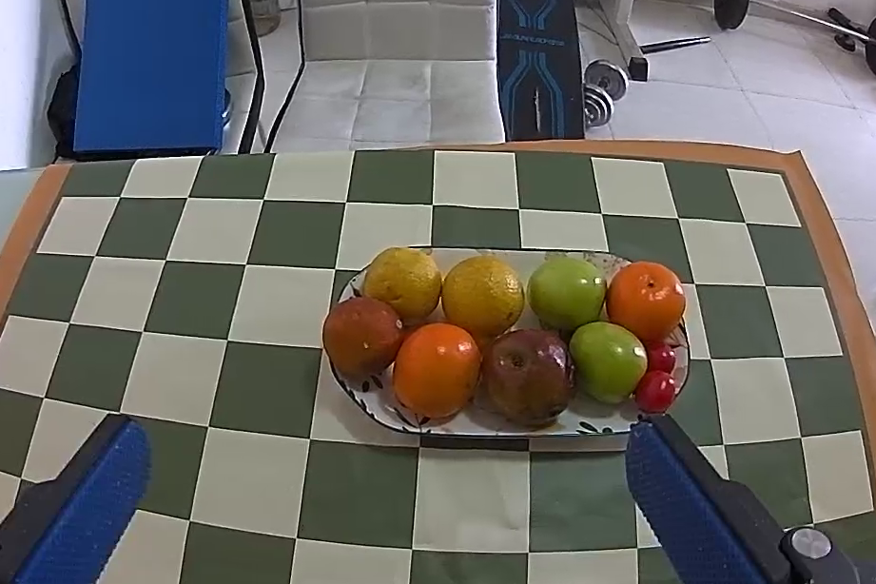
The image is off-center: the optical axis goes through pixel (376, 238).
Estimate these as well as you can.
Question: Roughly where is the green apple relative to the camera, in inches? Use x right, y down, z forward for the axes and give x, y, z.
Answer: (5.2, 1.3, 16.1)

